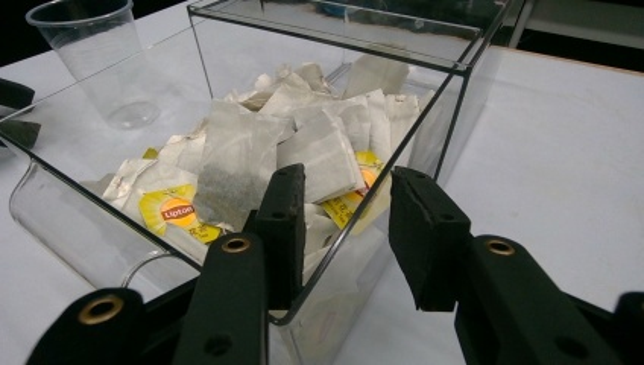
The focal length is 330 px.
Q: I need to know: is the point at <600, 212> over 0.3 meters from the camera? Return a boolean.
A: false
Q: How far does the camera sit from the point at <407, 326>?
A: 16.7 centimeters.
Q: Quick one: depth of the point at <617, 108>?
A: That's 30.1 centimeters.
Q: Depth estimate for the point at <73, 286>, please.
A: Roughly 18.6 centimeters.
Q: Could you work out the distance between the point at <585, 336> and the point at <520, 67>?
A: 38.9 centimeters
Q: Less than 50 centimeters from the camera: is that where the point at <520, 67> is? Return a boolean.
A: true
